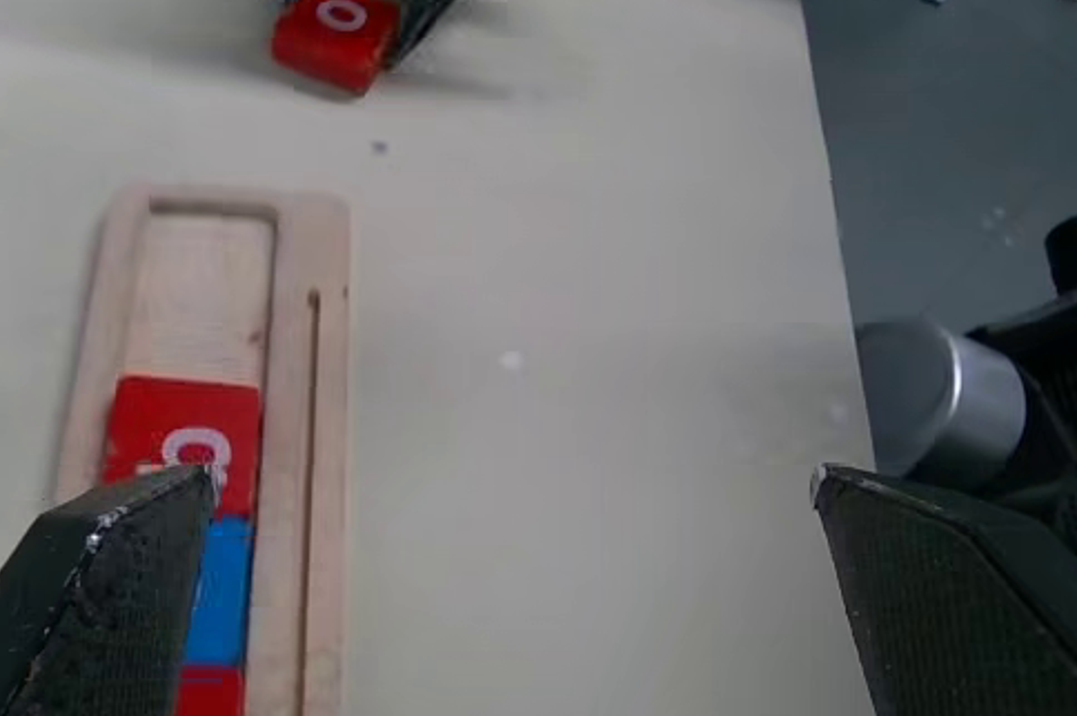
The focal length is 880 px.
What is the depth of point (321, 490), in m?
0.189
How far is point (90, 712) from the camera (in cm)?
7.0
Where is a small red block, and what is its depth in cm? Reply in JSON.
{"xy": [334, 34], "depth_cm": 24.9}
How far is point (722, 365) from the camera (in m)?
0.224
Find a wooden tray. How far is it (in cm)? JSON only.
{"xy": [221, 283], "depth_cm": 21.4}
